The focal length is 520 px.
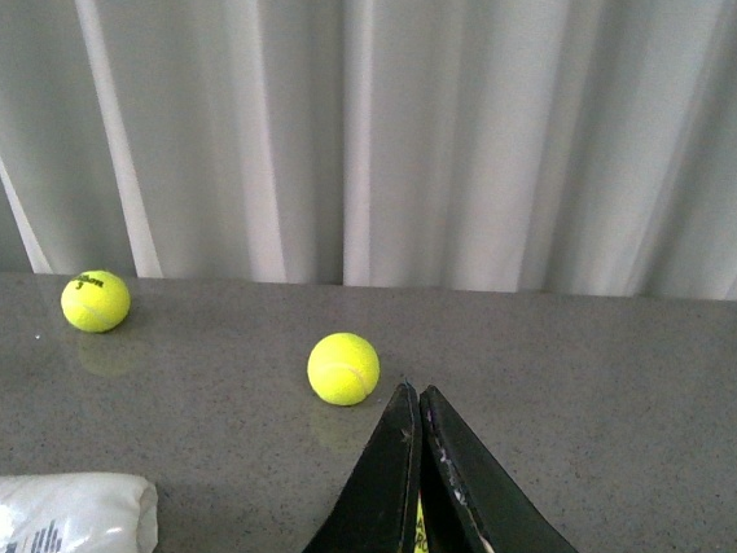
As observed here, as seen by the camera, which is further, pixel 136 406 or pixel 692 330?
pixel 692 330

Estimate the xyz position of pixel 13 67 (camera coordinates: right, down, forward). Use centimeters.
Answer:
(-38.7, -22.8, 55.7)

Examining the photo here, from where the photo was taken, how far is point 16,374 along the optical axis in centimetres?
52.3

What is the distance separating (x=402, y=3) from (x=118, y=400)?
1.594ft

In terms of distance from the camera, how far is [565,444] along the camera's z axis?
464mm

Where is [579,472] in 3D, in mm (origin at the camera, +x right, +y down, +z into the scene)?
(180, 167, 436)

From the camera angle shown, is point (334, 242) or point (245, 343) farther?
point (334, 242)

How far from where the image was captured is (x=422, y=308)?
0.660 meters

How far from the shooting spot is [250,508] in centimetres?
39.2

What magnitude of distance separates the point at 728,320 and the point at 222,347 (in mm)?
626

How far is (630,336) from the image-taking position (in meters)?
0.619

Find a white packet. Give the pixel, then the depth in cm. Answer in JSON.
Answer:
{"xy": [53, 530], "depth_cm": 30.5}

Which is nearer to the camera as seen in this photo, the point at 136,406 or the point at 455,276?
the point at 136,406

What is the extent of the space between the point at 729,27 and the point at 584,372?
1.295 feet

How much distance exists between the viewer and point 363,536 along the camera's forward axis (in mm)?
62

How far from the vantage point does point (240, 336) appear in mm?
591

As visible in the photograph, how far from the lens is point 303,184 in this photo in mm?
642

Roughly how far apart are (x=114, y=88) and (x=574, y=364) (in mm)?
582
